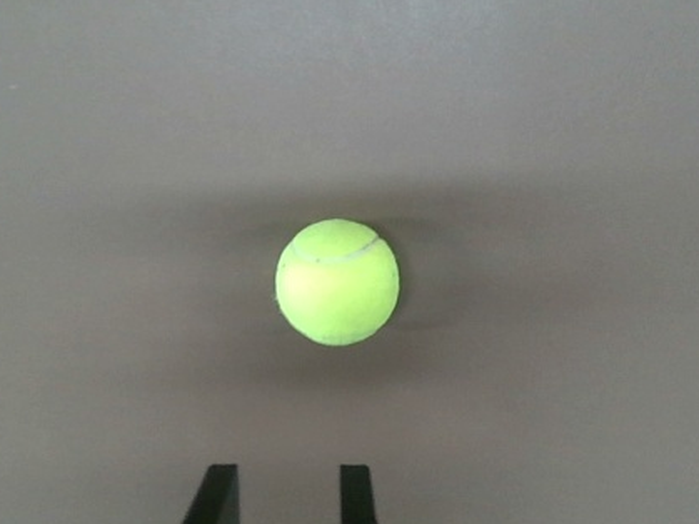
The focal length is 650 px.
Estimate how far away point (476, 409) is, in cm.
39.6
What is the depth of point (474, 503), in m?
0.41
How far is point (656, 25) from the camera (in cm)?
33.1
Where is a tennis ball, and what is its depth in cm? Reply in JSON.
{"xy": [339, 274], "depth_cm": 32.5}
